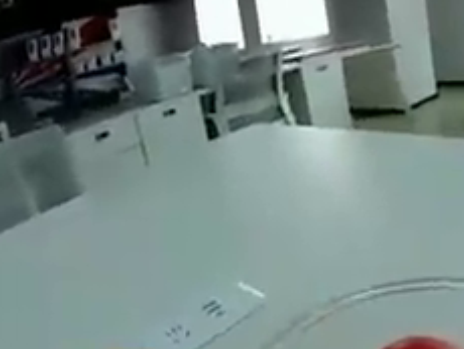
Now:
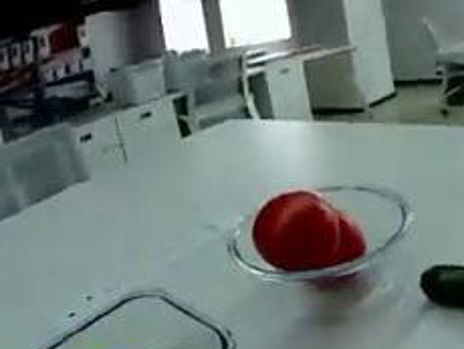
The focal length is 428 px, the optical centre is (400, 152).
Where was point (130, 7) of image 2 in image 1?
[163, 0]
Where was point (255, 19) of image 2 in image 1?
[293, 14]
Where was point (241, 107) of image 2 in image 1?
[274, 106]
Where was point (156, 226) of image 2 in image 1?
[139, 286]
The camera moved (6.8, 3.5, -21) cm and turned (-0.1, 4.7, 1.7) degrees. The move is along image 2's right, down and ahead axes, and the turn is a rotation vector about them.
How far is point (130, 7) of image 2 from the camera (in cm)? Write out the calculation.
Same point in image 1: (163, 0)
Lens distortion: too large to triangulate
Estimated depth ≈ 588.6 cm
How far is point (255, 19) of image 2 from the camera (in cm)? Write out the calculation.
Same point in image 1: (293, 14)
Lens distortion: too large to triangulate
Estimated depth ≈ 524.0 cm
